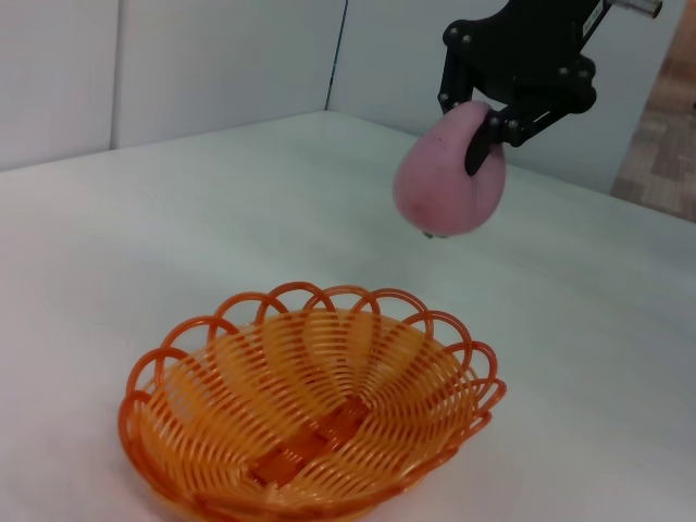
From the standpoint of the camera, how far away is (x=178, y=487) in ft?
0.672

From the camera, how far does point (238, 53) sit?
0.654 m

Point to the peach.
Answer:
[448, 184]

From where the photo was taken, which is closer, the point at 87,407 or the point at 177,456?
the point at 177,456

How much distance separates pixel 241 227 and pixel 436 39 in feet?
1.415

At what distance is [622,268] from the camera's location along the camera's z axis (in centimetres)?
54.9

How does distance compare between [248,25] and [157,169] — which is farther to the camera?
[248,25]

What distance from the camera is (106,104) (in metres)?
0.533

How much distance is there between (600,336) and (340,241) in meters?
0.186

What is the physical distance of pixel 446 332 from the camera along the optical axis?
0.388m

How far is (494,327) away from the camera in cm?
41.0

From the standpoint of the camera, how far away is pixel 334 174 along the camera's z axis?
2.046 feet

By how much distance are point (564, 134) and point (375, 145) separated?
219 millimetres

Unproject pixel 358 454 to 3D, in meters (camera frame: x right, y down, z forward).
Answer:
(0.007, 0.076, 0.266)

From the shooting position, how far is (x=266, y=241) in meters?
0.457

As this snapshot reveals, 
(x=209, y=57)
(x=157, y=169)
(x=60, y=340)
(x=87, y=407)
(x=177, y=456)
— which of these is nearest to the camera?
(x=177, y=456)

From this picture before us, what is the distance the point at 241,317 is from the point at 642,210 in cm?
53.0

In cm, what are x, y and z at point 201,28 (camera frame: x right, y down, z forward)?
(-12.4, -21.0, 59.5)
